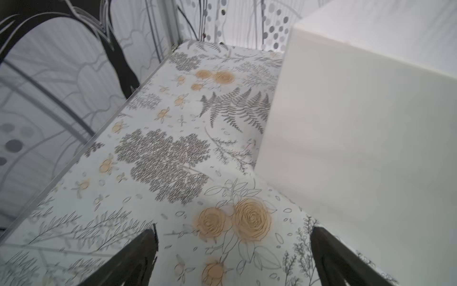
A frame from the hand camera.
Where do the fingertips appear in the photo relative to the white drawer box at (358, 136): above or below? below
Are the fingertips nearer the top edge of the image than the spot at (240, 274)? yes
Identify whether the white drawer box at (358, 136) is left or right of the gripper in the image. right
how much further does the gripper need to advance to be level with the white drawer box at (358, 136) approx. 2.0 centimeters
